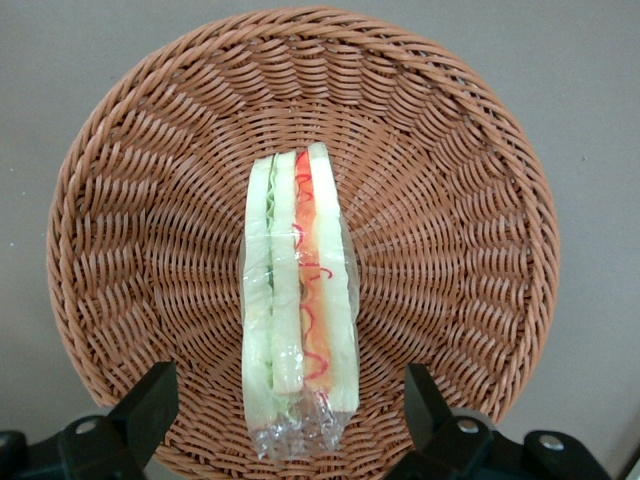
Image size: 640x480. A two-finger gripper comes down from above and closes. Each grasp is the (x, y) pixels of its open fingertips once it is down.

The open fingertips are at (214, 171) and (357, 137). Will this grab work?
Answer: No

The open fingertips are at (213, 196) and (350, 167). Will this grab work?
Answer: No

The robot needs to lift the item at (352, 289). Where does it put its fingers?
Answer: [[219, 300], [374, 269]]

